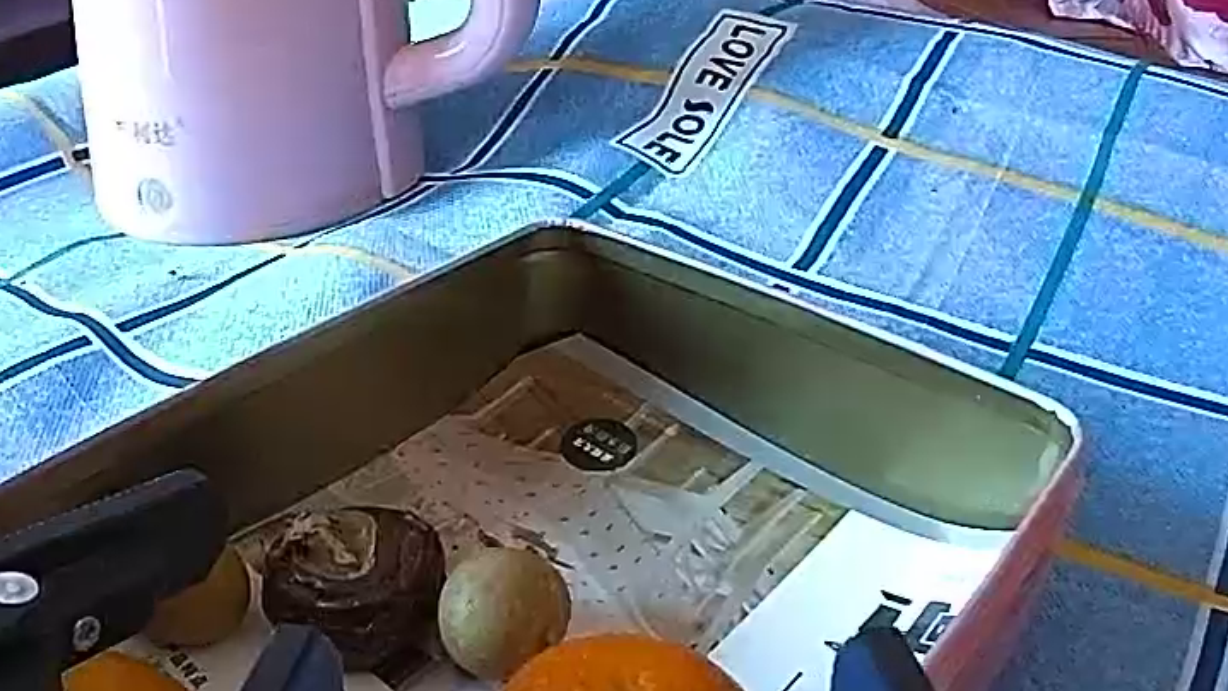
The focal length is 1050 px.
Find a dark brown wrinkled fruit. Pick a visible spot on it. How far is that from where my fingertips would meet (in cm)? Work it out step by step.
Where the fingertips would meet: at (588, 664), depth ≈ 12.9 cm
Dark brown wrinkled fruit: at (363, 573), depth ≈ 19.4 cm
Ahead = object depth − fingertip depth = 19.4 − 12.9 = 6.5 cm
Right of the fingertips ≈ -4.2 cm
Down from the fingertips ≈ 0.1 cm
Straight-line distance = √(ahead² + right² + down²) = √(6.5² + (-4.2)² + 0.1²) = 7.7 cm
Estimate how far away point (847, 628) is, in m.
0.206
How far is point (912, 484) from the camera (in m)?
0.232
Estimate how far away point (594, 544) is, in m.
0.233
